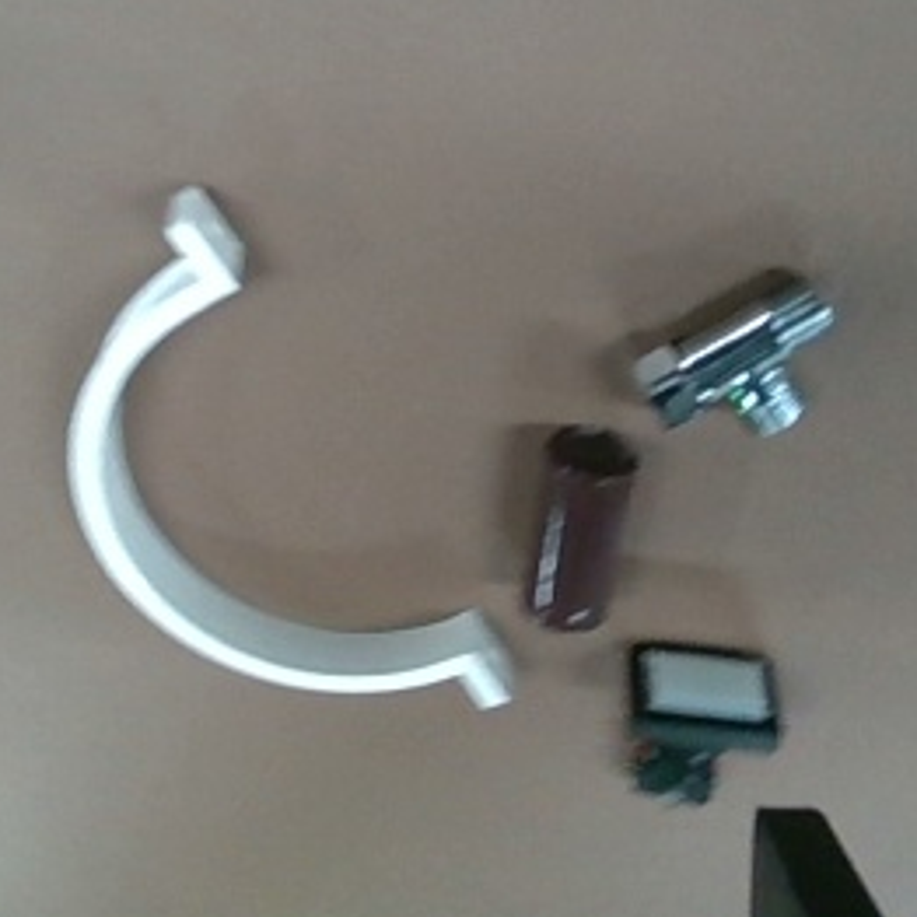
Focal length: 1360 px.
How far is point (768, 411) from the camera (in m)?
0.408
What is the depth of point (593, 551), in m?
0.424
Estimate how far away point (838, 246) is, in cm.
40.0
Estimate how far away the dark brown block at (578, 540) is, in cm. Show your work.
Physical size ≈ 6.7 cm
Endpoints: (565, 632), (596, 428)
Apparent size = √((596 − 565)² + (632 − 428)²) = 206 px
Distance = focal length × physical size ÷ apparent size = 1360 × 6.7 ÷ 206 = 44.2 cm
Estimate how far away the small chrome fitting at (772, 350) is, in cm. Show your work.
Physical size ≈ 5.9 cm
Endpoints: (656, 411), (836, 317)
Apparent size = √((836 − 656)² + (411 − 317)²) = 203 px
Distance = focal length × physical size ÷ apparent size = 1360 × 5.9 ÷ 203 = 39.5 cm
